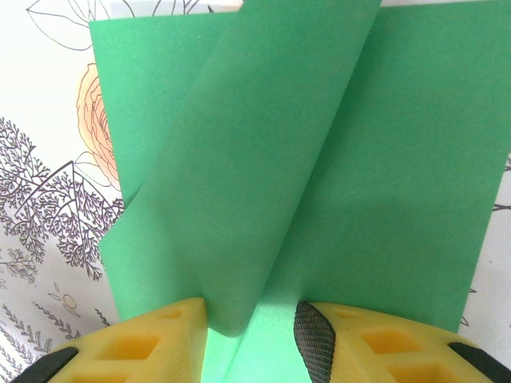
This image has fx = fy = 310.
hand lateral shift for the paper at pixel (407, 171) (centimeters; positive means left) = -3
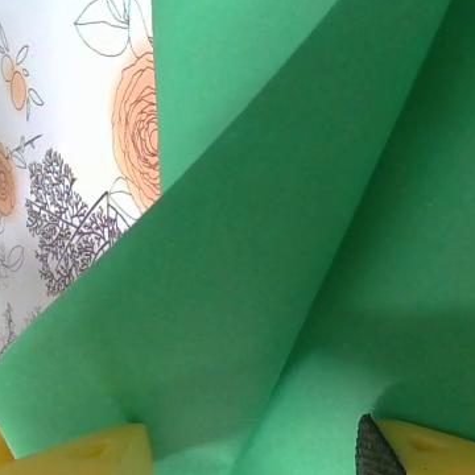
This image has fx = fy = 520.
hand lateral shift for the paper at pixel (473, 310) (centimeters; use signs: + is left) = -3
